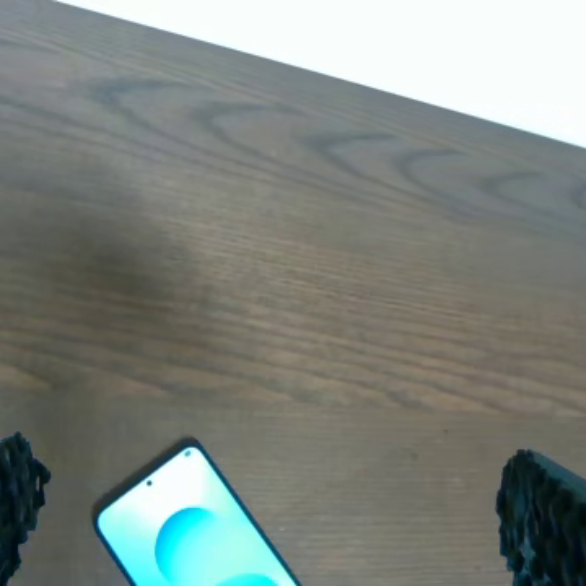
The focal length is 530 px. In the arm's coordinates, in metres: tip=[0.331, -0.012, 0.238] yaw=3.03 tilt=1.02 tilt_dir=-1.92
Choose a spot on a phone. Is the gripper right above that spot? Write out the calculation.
Phone: pixel (184, 537)
Going straight down, the gripper lands at: (116, 555)
Error right in the image ≈ 0.036 m
Error up in the image ≈ 0.010 m
Image right, in the arm's axes = (cos(yaw), sin(yaw)) = (cos(3.03), sin(3.03)) = (-0.994, 0.111)
Image up, in the arm's axes = (-sin(yaw), cos(yaw)) = (-0.111, -0.994)
Move = error right · image right + error up · image up = 0.036 · (-0.994, 0.111) + 0.010 · (-0.111, -0.994) = (-0.037, -0.006) m
New position = tip + move = (0.331, -0.012) + (-0.037, -0.006) = (0.294, -0.018) m
Distance to move = √((-0.037)² + (-0.006)²) = 0.037 m
Lined up (within 0.02 m)? 0.037 ≥ 0.02, so no
